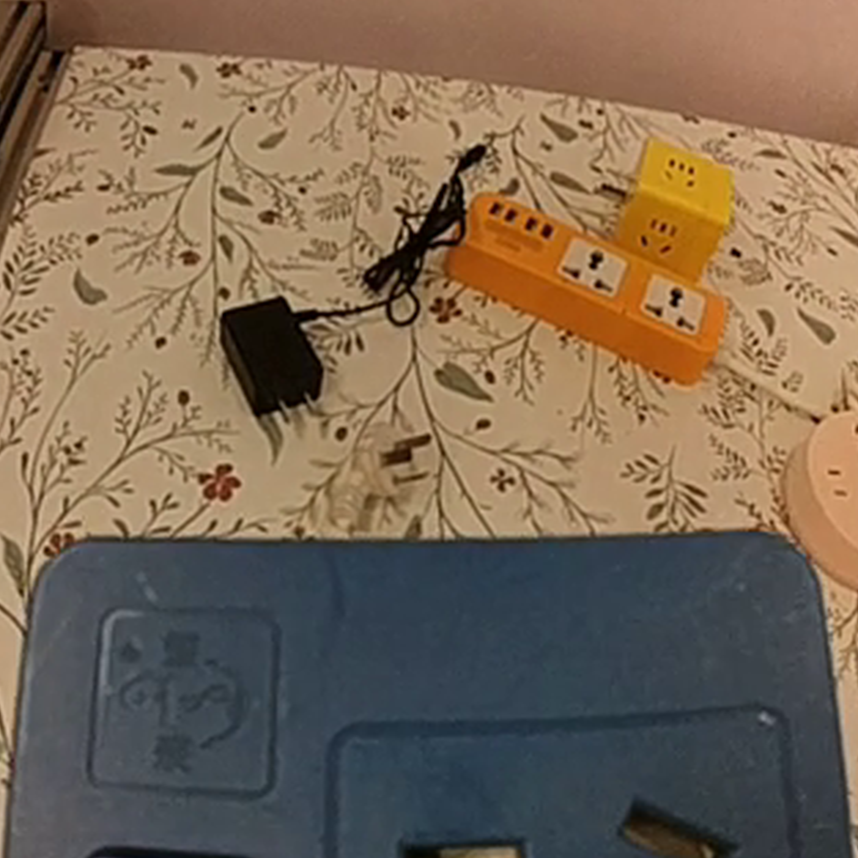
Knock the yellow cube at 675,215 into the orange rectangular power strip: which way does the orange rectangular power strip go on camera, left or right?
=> left
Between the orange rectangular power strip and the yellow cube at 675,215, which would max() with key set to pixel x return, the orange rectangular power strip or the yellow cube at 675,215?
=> the yellow cube
